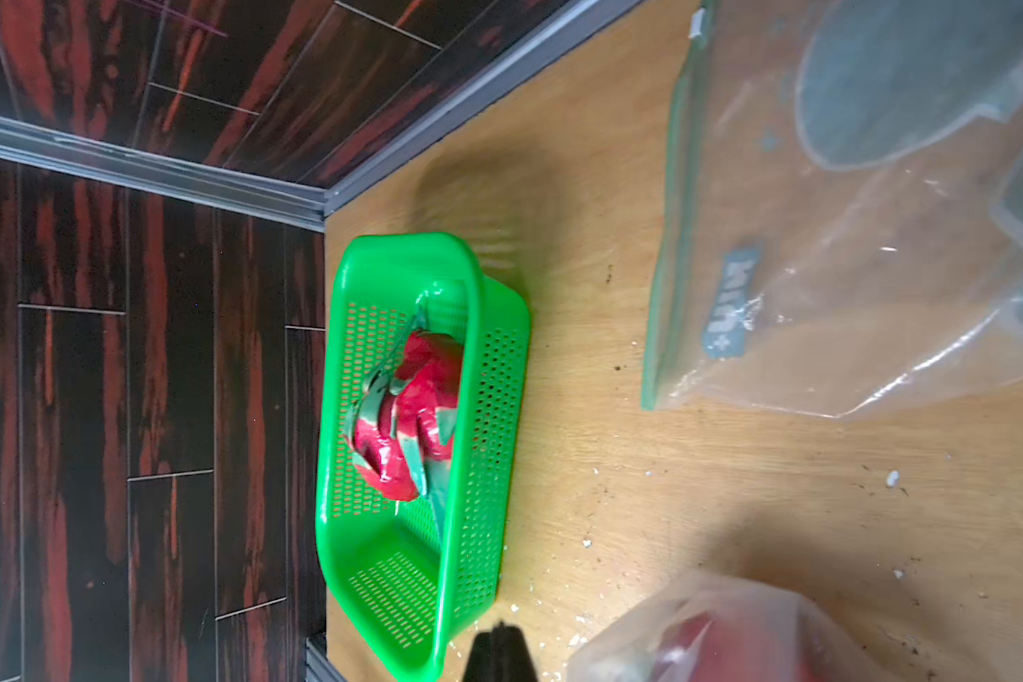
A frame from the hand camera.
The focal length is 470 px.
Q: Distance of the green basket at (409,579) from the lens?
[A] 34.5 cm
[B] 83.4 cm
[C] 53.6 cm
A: C
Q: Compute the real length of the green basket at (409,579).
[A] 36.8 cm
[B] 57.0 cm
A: A
